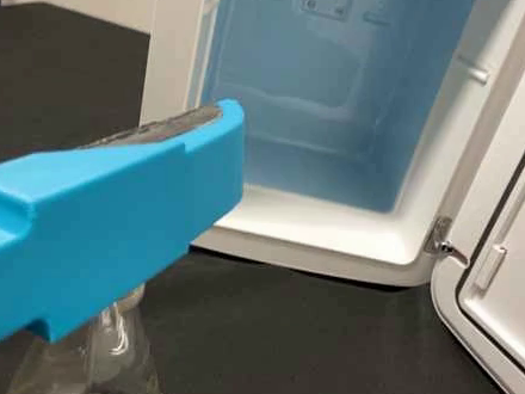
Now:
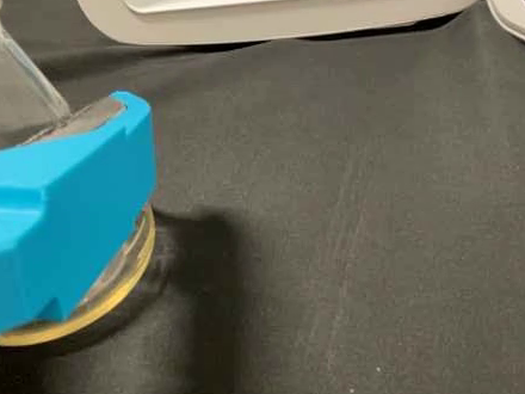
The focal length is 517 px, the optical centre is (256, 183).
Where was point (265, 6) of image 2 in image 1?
[273, 239]
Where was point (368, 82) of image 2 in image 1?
[338, 333]
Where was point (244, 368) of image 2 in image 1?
out of view
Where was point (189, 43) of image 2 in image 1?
[205, 245]
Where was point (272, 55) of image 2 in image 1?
[268, 279]
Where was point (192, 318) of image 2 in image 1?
out of view
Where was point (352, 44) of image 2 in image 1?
[330, 289]
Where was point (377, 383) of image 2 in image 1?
out of view
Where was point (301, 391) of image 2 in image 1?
out of view
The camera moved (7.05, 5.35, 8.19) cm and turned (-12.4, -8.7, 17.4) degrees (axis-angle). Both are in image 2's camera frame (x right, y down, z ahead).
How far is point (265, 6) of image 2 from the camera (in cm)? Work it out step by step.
Same point in image 1: (273, 239)
Lens distortion: small
Without the rotation = (273, 239) rotated by (12.4, 8.7, -17.4) degrees = (351, 108)
Disparity in y = 108 − 6 = 102 px
Pixels from centre = 108 − 183 = -75 px
Depth = (focal length × move down − pixels from centre × move ahead) ÷ disparity = (517 × 5.35 − (-75) × 8.19) ÷ 102 = (2765.95 − (-614.25)) ÷ 102 = 3380.2 ÷ 102 = 33.1 cm
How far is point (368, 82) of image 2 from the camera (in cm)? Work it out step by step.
Same point in image 1: (338, 333)
Lens distortion: small
Without the rotation = (338, 333) rotated by (12.4, 8.7, -17.4) degrees = (441, 179)
Disparity in y = 179 − 82 = 97 px
Pixels from centre = 179 − 183 = -4 px
Depth = (focal length × move down − pixels from centre × move ahead) ÷ disparity = (517 × 5.35 − (-4) × 8.19) ÷ 97 = (2765.95 − (-32.76)) ÷ 97 = 2798.71 ÷ 97 = 28.9 cm
